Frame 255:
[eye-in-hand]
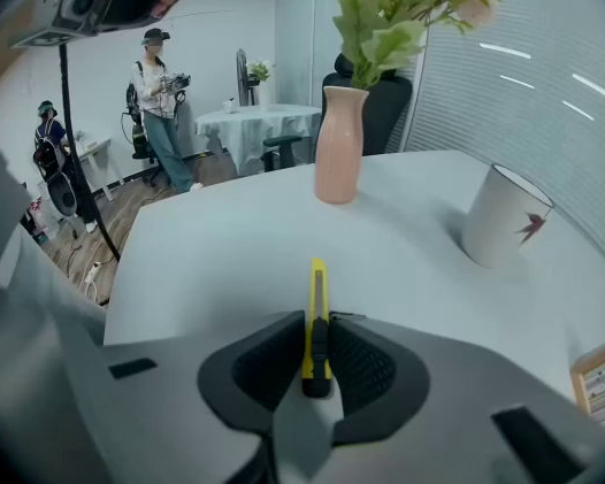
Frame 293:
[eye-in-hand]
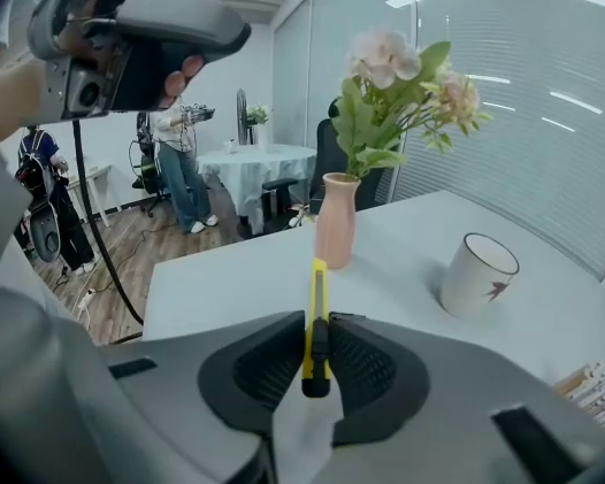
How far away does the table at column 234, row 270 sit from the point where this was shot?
Around 258 millimetres.
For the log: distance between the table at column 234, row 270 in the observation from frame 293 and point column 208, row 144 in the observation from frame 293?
They're about 2830 millimetres apart.
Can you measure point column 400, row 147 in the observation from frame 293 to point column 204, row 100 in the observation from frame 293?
That's roughly 2713 millimetres.
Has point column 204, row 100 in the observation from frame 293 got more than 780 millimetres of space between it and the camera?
yep
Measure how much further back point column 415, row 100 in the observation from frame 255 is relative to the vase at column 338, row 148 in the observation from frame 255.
406 millimetres more distance.
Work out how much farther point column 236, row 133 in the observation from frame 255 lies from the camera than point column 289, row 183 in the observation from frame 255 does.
It's 608 millimetres deeper.
